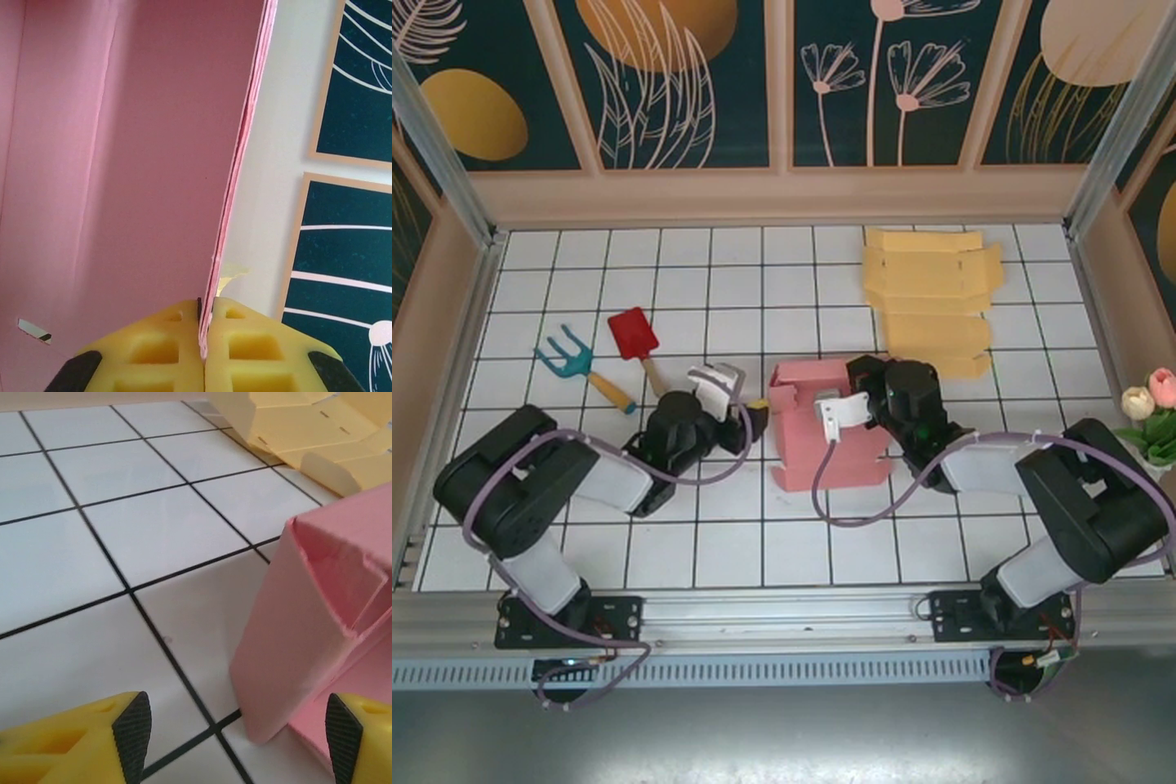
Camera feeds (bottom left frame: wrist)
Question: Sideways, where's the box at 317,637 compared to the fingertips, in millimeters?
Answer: From here, 23 mm to the right.

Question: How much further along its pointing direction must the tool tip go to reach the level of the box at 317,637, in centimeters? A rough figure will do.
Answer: About 1 cm along the axis.

